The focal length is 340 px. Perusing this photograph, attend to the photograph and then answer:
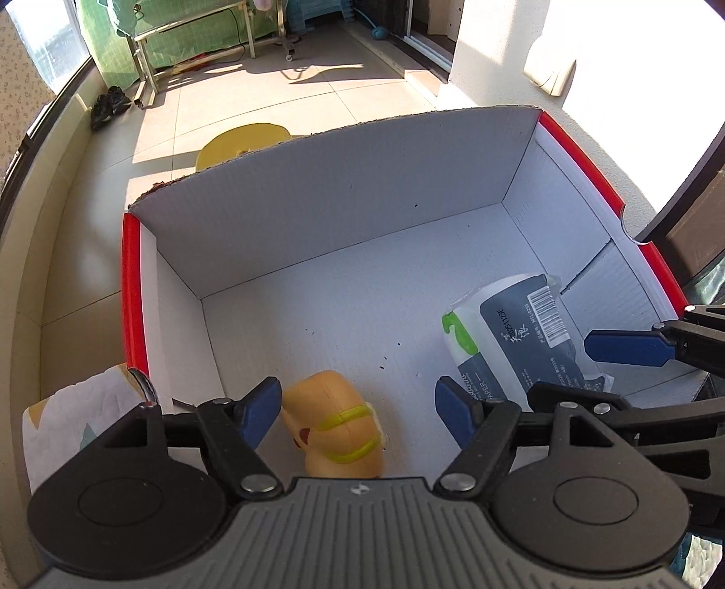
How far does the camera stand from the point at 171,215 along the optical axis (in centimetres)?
16.6

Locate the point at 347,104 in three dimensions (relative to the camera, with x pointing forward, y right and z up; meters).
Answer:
(1.009, -0.035, 0.664)

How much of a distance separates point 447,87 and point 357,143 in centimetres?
98.8

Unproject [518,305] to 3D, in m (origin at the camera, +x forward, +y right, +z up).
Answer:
(0.174, 0.089, -0.002)

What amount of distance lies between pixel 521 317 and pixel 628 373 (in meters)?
0.106

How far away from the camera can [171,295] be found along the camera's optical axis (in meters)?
0.184

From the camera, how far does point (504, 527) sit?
44 mm

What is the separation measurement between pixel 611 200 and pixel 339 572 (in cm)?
22.6

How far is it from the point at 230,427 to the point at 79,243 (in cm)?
109.0

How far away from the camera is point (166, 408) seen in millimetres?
124

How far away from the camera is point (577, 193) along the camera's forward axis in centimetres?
18.8

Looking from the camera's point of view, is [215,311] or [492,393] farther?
[215,311]

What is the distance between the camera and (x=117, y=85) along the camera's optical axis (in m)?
1.146

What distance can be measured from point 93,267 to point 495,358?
38.87 inches

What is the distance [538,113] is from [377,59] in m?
1.345

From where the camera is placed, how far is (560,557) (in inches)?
1.36

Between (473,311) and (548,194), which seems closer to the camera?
(473,311)

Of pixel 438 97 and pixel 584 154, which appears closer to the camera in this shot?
pixel 584 154

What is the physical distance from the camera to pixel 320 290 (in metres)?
0.246

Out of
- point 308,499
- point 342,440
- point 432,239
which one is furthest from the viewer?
point 432,239

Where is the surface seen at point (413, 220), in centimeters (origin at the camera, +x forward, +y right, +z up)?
(26.2, 4.4, 6.4)

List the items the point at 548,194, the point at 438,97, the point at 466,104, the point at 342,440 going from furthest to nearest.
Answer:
the point at 438,97 > the point at 466,104 > the point at 548,194 > the point at 342,440

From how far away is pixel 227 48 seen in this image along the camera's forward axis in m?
1.241
